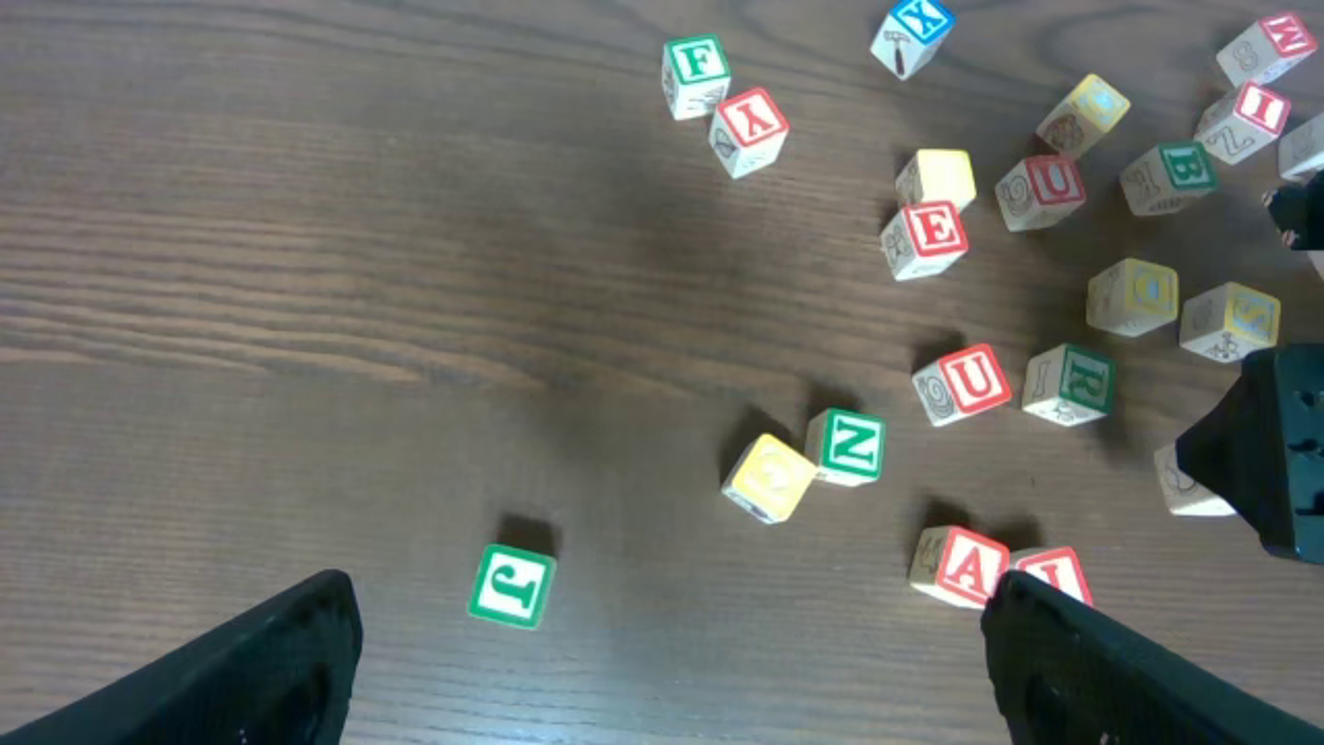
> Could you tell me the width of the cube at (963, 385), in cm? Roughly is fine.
4 centimetres
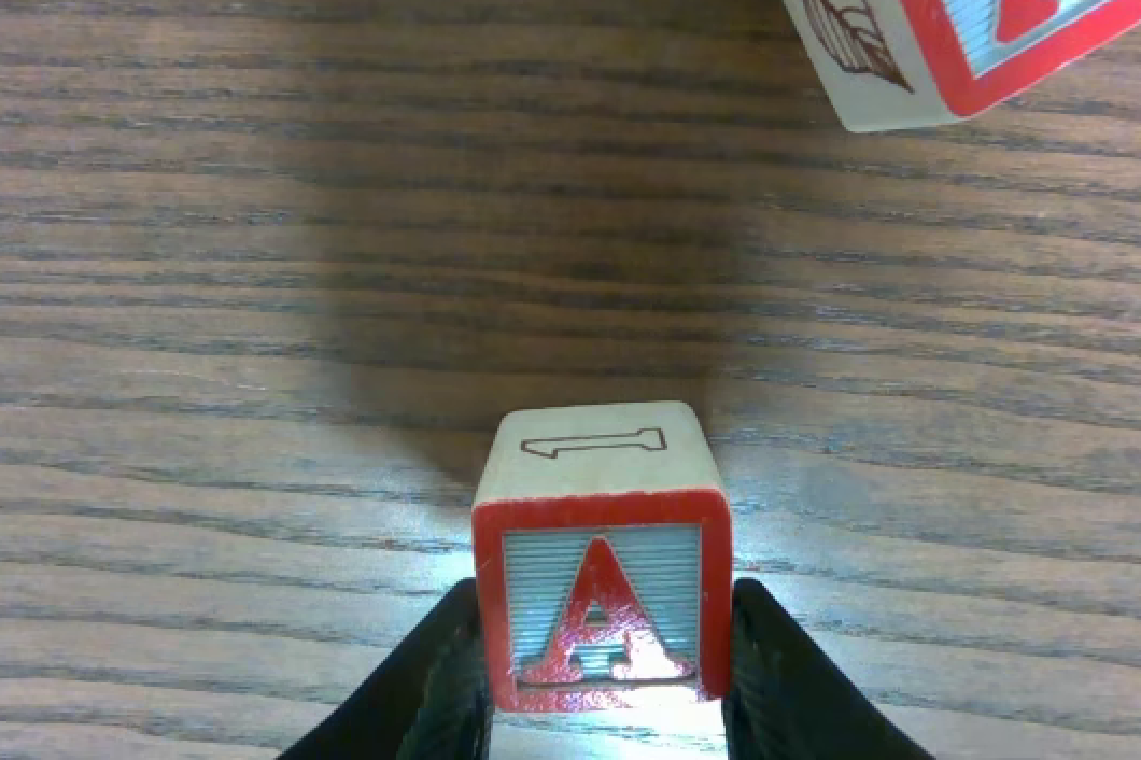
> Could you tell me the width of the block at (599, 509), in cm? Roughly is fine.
3 centimetres
